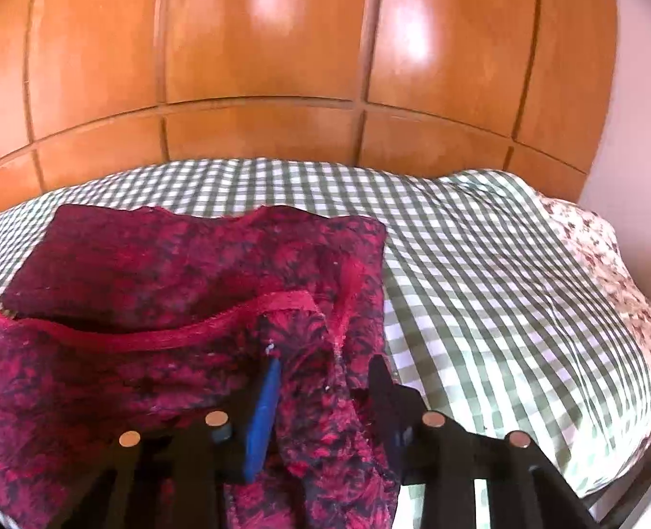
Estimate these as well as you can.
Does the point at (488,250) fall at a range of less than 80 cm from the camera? Yep.
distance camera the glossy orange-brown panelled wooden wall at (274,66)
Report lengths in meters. Approx. 0.460 m.
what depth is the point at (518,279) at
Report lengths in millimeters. Approx. 351 mm.
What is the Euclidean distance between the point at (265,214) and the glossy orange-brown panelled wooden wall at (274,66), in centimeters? Approx. 34.8 cm.
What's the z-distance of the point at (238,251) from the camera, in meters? Approx. 0.234 m.
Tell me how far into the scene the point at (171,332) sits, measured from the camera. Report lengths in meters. Approx. 0.158 m.
